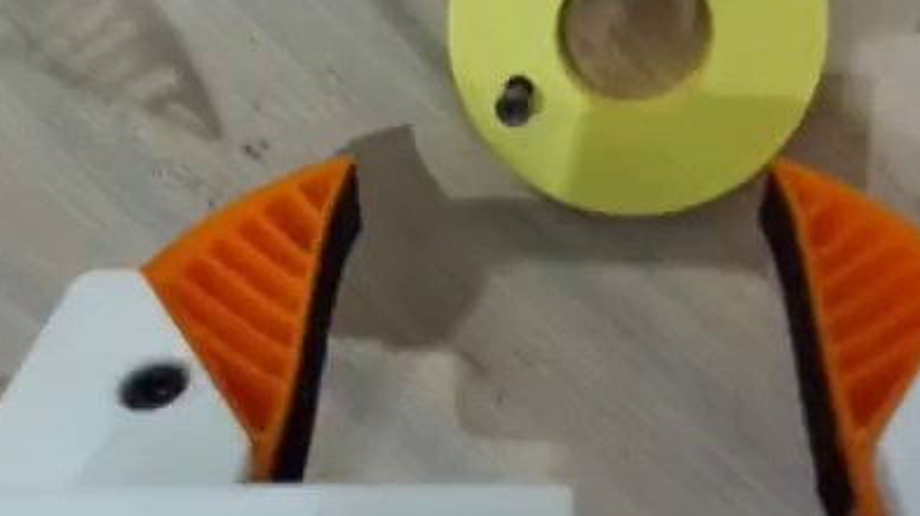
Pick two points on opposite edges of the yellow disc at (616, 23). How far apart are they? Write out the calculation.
True size ≈ 8.9 cm
Edges: (449, 23), (824, 23)
Size in pixels = 824 − 449 = 375 px
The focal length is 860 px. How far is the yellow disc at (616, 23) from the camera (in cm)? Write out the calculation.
Depth = focal length × true size ÷ size in pixels = 860 × 8.9 ÷ 375 = 20.4 cm
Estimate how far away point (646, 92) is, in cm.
22.2
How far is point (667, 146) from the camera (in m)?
0.212
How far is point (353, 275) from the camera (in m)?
0.244
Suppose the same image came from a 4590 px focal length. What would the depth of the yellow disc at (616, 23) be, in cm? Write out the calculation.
Depth = focal length × true size ÷ size in pixels = 4590 × 8.9 ÷ 375 = 108.9 cm
